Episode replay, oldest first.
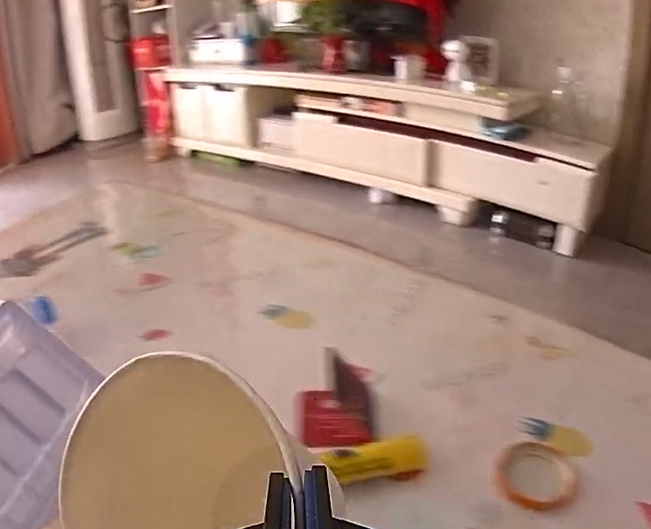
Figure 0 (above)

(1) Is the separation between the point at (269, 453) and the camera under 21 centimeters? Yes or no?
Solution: Yes
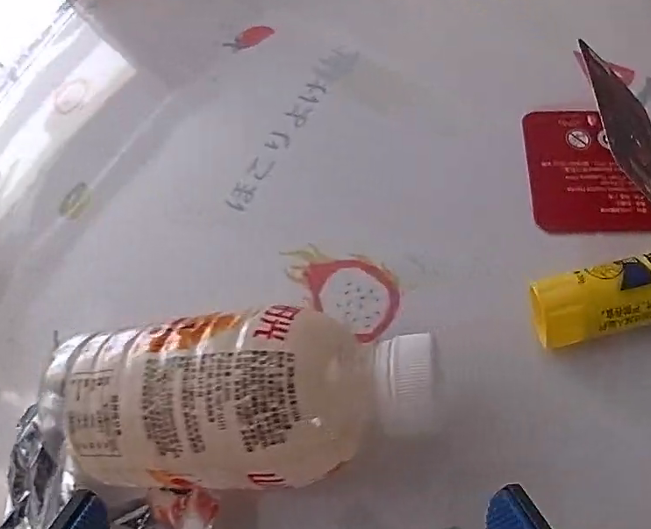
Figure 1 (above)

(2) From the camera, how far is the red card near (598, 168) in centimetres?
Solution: 21 centimeters
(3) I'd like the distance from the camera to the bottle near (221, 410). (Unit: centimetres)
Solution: 15 centimeters
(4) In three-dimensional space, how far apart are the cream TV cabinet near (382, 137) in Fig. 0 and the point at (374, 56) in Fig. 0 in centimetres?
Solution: 42 centimeters
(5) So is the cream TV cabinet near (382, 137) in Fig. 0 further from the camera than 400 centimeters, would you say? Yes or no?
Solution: No
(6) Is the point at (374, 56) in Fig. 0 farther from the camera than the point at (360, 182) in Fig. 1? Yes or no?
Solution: Yes
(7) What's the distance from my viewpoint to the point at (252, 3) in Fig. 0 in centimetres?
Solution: 225 centimeters
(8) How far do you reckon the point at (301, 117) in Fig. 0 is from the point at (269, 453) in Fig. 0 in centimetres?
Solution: 200 centimeters
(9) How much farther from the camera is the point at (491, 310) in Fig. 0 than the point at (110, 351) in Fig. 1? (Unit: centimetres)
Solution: 37 centimeters
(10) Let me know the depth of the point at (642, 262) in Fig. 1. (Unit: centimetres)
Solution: 17 centimeters
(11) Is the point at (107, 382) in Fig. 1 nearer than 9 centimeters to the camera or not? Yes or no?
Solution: No
